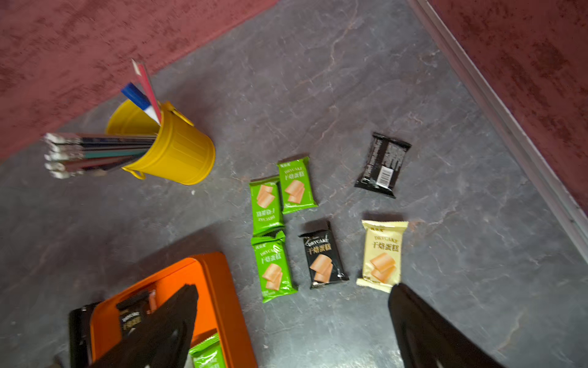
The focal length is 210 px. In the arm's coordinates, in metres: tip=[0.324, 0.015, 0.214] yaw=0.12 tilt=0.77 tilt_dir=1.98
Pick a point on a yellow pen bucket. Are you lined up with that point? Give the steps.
Yellow pen bucket: pixel (178, 159)
Spot straight below the gripper: (328, 260)
Gap right in the image ~ -0.201 m
Gap up in the image ~ 0.127 m
Image right, in the arm's axes = (cos(yaw), sin(yaw)) = (cos(0.12), sin(0.12)) = (0.993, 0.120)
Image up, in the arm's axes = (-sin(yaw), cos(yaw)) = (-0.120, 0.993)
Move = gap right * image right + gap up * image up = -0.201 * (0.993, 0.120) + 0.127 * (-0.120, 0.993) = (-0.215, 0.102) m
New position = tip + move = (0.324, 0.015) + (-0.215, 0.102) = (0.109, 0.117) m
Distance to move = sqrt((-0.215)**2 + 0.102**2) = 0.238 m
Lined up (within 0.02 m)? 0.238 >= 0.02, so no
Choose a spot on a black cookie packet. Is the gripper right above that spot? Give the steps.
Black cookie packet: pixel (378, 177)
Spot straight below the gripper: (328, 260)
Gap right in the image ~ 0.071 m
Gap up in the image ~ 0.102 m
Image right, in the arm's axes = (cos(yaw), sin(yaw)) = (cos(0.12), sin(0.12)) = (0.993, 0.120)
Image up, in the arm's axes = (-sin(yaw), cos(yaw)) = (-0.120, 0.993)
Move = gap right * image right + gap up * image up = 0.071 * (0.993, 0.120) + 0.102 * (-0.120, 0.993) = (0.058, 0.110) m
New position = tip + move = (0.324, 0.015) + (0.058, 0.110) = (0.382, 0.125) m
Distance to move = sqrt(0.058**2 + 0.110**2) = 0.124 m
Lined up (within 0.02 m)? 0.124 >= 0.02, so no
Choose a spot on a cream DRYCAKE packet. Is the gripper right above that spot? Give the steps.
Cream DRYCAKE packet: pixel (380, 275)
Spot straight below the gripper: (328, 260)
Gap right in the image ~ 0.062 m
Gap up in the image ~ -0.013 m
Image right, in the arm's axes = (cos(yaw), sin(yaw)) = (cos(0.12), sin(0.12)) = (0.993, 0.120)
Image up, in the arm's axes = (-sin(yaw), cos(yaw)) = (-0.120, 0.993)
Move = gap right * image right + gap up * image up = 0.062 * (0.993, 0.120) + (-0.013) * (-0.120, 0.993) = (0.063, -0.005) m
New position = tip + move = (0.324, 0.015) + (0.063, -0.005) = (0.387, 0.010) m
Distance to move = sqrt(0.063**2 + (-0.005)**2) = 0.063 m
Lined up (within 0.02 m)? 0.063 >= 0.02, so no
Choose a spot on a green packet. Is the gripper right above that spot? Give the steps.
Green packet: pixel (272, 267)
Spot straight below the gripper: (328, 260)
Gap right in the image ~ -0.078 m
Gap up in the image ~ -0.011 m
Image right, in the arm's axes = (cos(yaw), sin(yaw)) = (cos(0.12), sin(0.12)) = (0.993, 0.120)
Image up, in the arm's axes = (-sin(yaw), cos(yaw)) = (-0.120, 0.993)
Move = gap right * image right + gap up * image up = -0.078 * (0.993, 0.120) + (-0.011) * (-0.120, 0.993) = (-0.076, -0.020) m
New position = tip + move = (0.324, 0.015) + (-0.076, -0.020) = (0.248, -0.005) m
Distance to move = sqrt((-0.076)**2 + (-0.020)**2) = 0.079 m
Lined up (within 0.02 m)? 0.079 >= 0.02, so no
